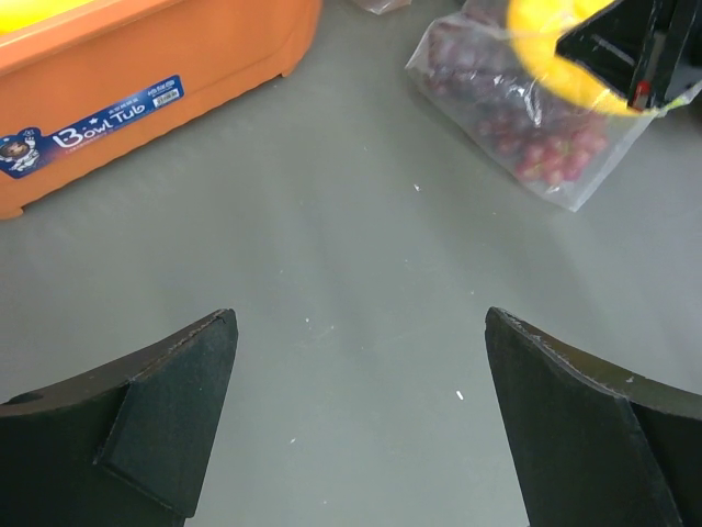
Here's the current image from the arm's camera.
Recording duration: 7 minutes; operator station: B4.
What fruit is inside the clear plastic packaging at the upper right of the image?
The fruit at the upper right is grapes.

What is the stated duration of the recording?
7 minutes

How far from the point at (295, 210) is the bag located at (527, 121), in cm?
23.2

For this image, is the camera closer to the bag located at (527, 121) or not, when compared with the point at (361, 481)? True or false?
False.

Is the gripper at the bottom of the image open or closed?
The gripper is open.

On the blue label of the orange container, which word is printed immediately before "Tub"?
Bowl

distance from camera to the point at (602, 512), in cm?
7.8

